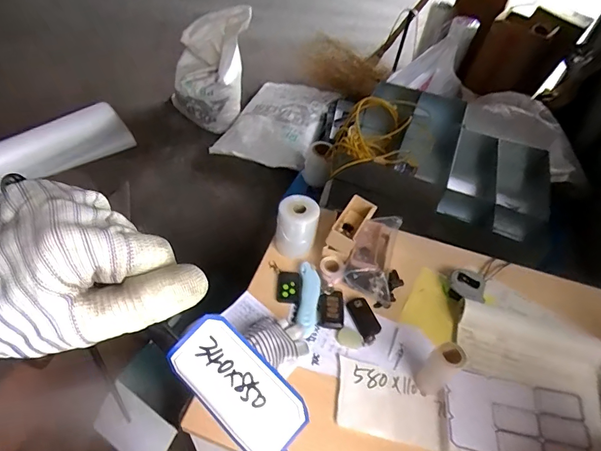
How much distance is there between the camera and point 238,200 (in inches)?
72.46

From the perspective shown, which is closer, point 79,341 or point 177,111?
point 79,341

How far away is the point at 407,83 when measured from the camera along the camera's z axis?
189.6cm

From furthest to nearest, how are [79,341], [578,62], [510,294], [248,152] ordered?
[578,62]
[248,152]
[510,294]
[79,341]

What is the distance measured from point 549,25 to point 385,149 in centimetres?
140.7

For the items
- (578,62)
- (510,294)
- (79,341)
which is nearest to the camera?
(79,341)

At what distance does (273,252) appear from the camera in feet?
2.447

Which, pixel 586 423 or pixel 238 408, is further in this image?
pixel 586 423

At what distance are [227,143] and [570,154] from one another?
1.491 metres

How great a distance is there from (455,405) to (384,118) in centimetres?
115.7

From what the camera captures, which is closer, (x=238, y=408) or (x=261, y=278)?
(x=238, y=408)

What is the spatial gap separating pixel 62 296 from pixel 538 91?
2.880m

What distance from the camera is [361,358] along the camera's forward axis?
0.643 m

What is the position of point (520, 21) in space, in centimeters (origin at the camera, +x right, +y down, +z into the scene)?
(112.6, -105.2, 216.5)

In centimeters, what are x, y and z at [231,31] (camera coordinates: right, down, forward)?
(-27.0, -75.1, 153.8)

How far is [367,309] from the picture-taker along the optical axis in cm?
69.0

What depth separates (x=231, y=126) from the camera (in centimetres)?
184.3

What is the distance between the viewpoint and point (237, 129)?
1.835 m

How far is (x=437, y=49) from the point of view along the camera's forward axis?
1789 mm

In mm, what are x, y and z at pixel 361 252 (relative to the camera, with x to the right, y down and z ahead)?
(113, 50, 765)

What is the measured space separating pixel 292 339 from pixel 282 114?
1412mm

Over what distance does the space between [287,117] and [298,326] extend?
1.387m

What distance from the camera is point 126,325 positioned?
6.70 inches
